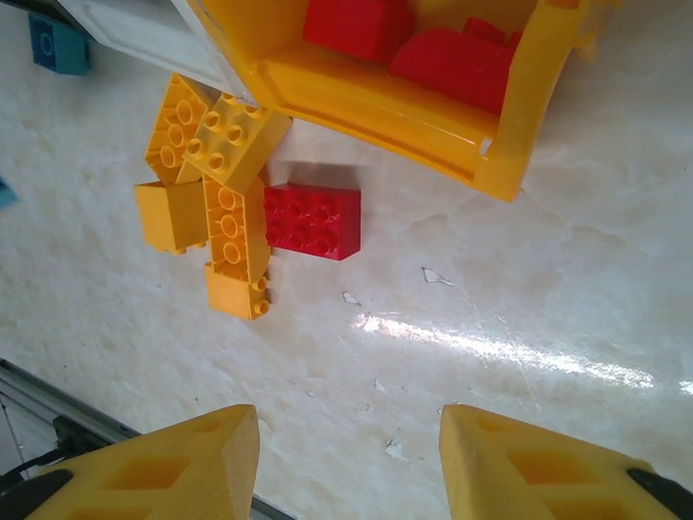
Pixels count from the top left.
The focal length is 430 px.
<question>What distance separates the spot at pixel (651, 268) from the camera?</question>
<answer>~15.7cm</answer>
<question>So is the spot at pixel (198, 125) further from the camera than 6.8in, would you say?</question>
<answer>yep</answer>
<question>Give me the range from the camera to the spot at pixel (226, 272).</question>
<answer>~25.4cm</answer>
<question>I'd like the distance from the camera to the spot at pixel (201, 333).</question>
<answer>~32.4cm</answer>
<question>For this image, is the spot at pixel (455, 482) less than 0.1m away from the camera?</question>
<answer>yep</answer>
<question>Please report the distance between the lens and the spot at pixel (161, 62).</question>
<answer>~21.4cm</answer>
